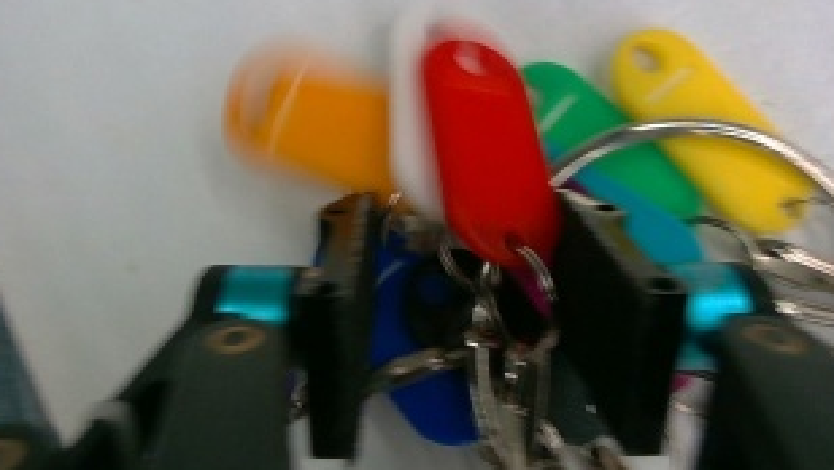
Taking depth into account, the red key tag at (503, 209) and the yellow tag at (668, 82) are 51 millimeters apart.
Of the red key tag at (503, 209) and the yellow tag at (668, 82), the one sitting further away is the yellow tag.
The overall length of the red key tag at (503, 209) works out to 36 millimeters.
